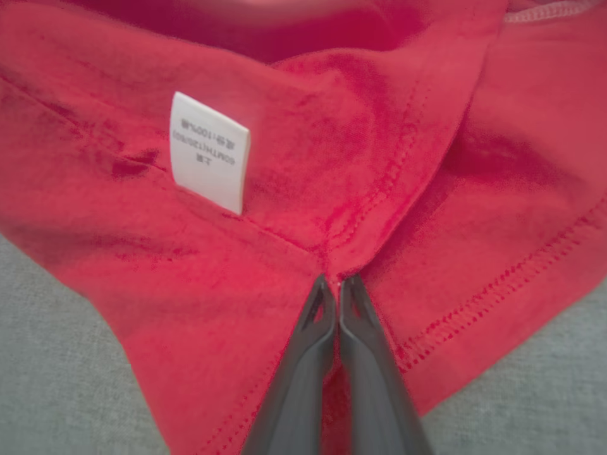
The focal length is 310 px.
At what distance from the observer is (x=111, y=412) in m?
0.096

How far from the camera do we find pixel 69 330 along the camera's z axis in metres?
0.119

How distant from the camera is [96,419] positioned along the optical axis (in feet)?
0.314

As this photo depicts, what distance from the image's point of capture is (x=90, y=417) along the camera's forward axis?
9.7cm

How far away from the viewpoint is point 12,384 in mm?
116

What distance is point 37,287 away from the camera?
140 millimetres

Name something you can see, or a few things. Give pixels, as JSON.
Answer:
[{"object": "label", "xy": [210, 151]}, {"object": "red fabric", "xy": [371, 158]}]

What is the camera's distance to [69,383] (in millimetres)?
106

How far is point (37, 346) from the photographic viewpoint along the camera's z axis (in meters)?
0.121

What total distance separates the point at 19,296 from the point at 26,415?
0.056 meters

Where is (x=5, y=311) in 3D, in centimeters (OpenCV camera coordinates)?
(-12.8, 3.7, 13.9)

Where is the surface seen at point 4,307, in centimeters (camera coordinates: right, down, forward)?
(-13.0, 3.5, 14.1)
